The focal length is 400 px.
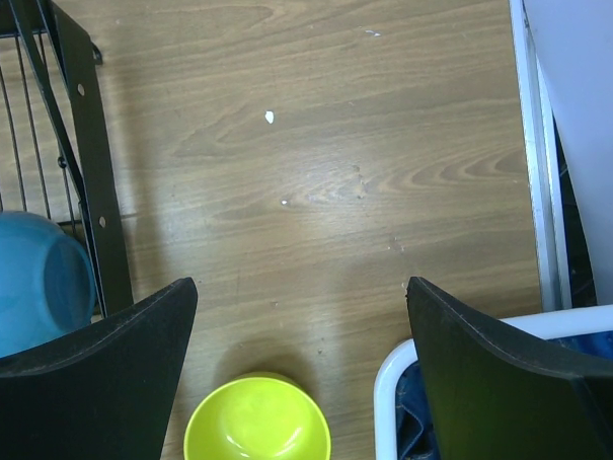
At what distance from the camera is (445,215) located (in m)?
0.353

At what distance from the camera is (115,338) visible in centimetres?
9.1

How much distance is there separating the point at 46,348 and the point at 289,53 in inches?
12.38

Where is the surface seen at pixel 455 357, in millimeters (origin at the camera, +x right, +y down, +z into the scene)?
(36, 31, 95)

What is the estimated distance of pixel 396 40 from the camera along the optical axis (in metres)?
0.345

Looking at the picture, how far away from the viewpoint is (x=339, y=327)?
0.354 meters

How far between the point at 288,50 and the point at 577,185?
0.315 metres

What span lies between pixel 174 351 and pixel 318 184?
24.0 centimetres

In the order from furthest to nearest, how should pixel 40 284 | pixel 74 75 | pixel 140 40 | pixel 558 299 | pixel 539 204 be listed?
pixel 558 299
pixel 539 204
pixel 140 40
pixel 74 75
pixel 40 284

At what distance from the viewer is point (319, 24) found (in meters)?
0.342

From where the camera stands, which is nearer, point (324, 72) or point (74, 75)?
point (74, 75)

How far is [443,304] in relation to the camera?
109 mm

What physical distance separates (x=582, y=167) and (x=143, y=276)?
426 mm

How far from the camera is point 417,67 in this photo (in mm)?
347

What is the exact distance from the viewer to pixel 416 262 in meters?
0.354

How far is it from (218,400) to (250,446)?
0.062m

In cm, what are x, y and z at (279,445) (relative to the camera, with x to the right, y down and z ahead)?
(-2.4, 19.1, 34.9)

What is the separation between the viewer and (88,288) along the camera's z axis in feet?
1.000

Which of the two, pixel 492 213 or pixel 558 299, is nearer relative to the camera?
pixel 492 213

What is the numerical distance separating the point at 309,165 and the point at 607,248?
302 millimetres

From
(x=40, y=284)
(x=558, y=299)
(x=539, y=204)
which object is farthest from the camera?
(x=558, y=299)

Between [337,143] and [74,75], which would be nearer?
[74,75]

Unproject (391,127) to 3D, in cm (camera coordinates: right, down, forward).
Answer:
(7.5, -9.0, 34.8)
